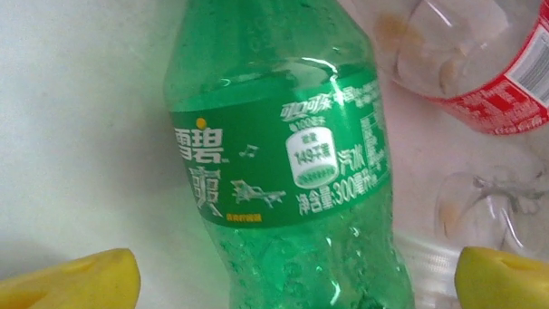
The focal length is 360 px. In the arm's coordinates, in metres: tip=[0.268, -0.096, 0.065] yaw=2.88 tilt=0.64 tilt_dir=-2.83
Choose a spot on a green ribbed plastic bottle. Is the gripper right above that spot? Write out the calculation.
Green ribbed plastic bottle: at (281, 179)
Going straight down, the gripper lands at: (296, 266)
Gap right in the image: about -0.006 m
Gap up in the image: about 0.024 m
Image right, in the arm's axes = (cos(yaw), sin(yaw)) = (cos(2.88), sin(2.88)) = (-0.966, 0.259)
Image up, in the arm's axes = (-sin(yaw), cos(yaw)) = (-0.259, -0.966)
Move = gap right * image right + gap up * image up = -0.006 * (-0.966, 0.259) + 0.024 * (-0.259, -0.966) = (0.000, -0.025) m
Goal = tip + move = (0.268, -0.096) + (0.000, -0.025) = (0.268, -0.121) m
Length of the move = sqrt(0.000^2 + (-0.025)^2) = 0.025 m
Lined up (within 0.02 m)? 0.025 >= 0.02, so no
